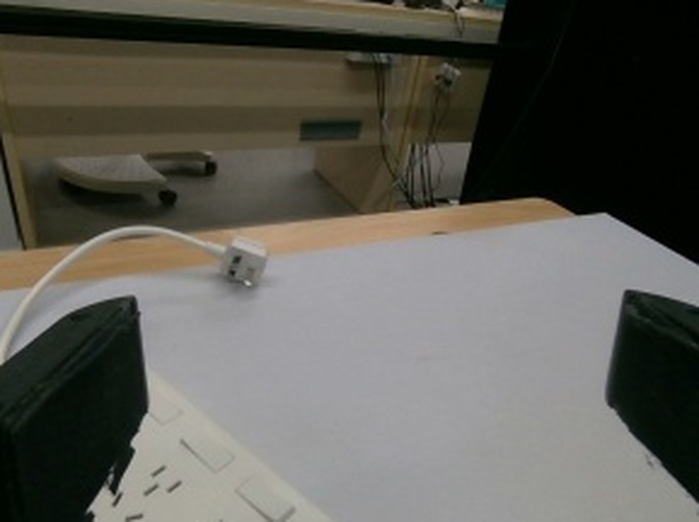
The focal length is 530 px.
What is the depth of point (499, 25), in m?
1.517
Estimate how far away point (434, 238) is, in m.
0.578
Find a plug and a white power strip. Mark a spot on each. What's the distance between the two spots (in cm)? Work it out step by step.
Plug: pixel (245, 257), depth ~ 44.0 cm
White power strip: pixel (201, 513), depth ~ 25.1 cm
Difference in the image plane ~ 13.3 cm
Depth difference = 44.0 - 25.1 = 18.9 cm
Straight-line distance = sqrt(difference in the image plane**2 + depth difference**2) = sqrt(13.3**2 + 18.9**2) = 23.1 cm
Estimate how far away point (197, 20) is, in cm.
103.0
